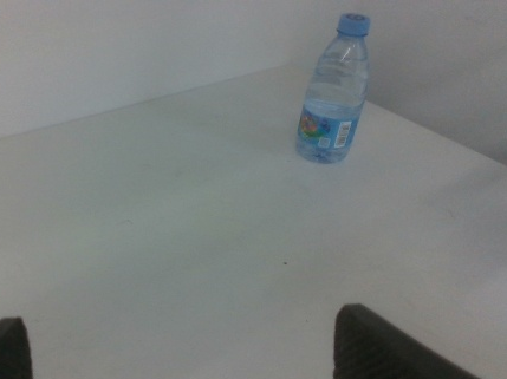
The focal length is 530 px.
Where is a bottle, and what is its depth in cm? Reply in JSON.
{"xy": [335, 93], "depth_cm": 58.3}
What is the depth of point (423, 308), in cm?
45.3
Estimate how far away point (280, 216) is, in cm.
54.9
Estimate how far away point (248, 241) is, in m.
0.52
